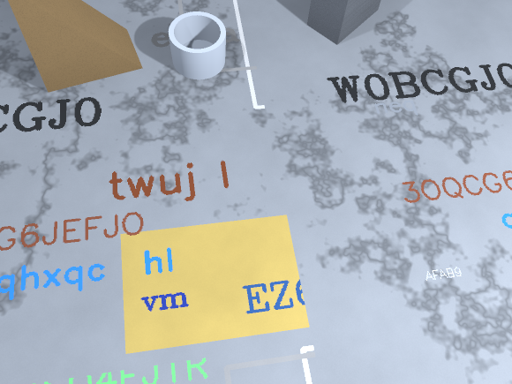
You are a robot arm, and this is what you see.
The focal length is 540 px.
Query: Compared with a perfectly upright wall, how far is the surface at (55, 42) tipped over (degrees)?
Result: Roughly 0 degrees.
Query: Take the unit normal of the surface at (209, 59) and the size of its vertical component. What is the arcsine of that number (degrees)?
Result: Roughly 1 degree.
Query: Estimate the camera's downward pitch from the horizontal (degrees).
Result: Roughly 60 degrees.
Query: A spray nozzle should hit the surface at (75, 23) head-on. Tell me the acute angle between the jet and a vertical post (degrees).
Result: Roughly 52 degrees.
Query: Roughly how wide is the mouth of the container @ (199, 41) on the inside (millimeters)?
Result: Roughly 39 millimetres.
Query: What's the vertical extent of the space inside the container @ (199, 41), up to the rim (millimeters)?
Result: Roughly 27 millimetres.
